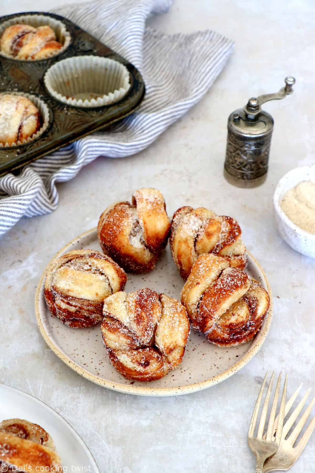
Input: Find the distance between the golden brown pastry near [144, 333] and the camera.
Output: Approx. 59.2 centimetres.
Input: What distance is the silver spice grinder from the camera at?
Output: Approx. 77.9 centimetres.
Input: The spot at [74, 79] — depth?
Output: Approx. 95.8 centimetres.
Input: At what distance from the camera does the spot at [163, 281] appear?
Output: Approx. 70.7 centimetres.
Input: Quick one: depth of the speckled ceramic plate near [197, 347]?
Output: Approx. 63.9 centimetres.
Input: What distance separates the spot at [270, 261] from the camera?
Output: Approx. 75.1 centimetres.
